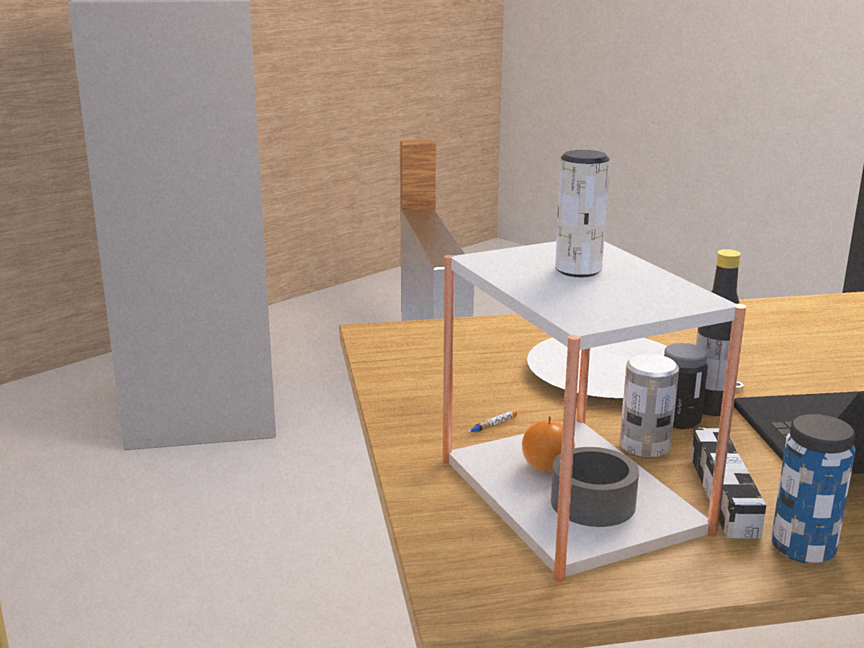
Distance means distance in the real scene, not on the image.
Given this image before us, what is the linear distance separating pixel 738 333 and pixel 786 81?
2.865 metres

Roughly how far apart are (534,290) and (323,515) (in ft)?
5.346

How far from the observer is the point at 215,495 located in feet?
8.713

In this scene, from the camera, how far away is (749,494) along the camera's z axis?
113.3 centimetres

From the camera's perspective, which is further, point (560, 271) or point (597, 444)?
point (597, 444)

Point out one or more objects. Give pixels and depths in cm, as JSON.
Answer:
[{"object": "jar", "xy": [688, 383], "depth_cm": 134.2}]

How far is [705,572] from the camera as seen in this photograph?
1071 millimetres

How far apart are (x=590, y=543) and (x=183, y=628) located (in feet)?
4.408

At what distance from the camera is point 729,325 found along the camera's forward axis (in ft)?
4.459

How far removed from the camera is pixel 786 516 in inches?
42.47

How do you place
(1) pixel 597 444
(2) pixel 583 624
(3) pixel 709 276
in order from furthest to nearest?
(3) pixel 709 276 > (1) pixel 597 444 > (2) pixel 583 624

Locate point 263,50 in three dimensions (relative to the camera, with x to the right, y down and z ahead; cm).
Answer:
(-61.2, -99.1, 363.7)

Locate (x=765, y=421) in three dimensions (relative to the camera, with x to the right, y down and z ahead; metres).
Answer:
(0.455, 0.133, 1.370)

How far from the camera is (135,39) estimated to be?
2478 mm

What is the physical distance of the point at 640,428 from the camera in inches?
50.47

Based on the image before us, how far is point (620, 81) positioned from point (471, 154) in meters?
0.775

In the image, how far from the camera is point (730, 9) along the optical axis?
3680 mm

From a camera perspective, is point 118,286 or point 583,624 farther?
point 118,286
